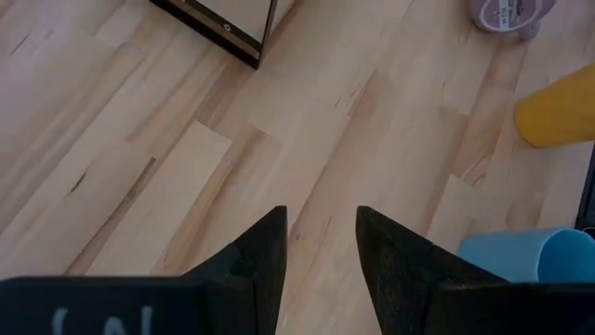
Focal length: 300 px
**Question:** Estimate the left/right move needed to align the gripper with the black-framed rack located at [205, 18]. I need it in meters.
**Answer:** left: 0.097 metres

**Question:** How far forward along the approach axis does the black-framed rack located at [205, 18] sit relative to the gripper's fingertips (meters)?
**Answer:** 0.208 metres

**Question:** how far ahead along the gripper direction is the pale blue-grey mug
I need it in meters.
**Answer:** 0.113 metres

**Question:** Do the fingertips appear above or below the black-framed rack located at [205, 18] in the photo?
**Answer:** below

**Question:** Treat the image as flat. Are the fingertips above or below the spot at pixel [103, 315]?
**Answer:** above

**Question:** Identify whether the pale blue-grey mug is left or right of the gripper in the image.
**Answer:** right

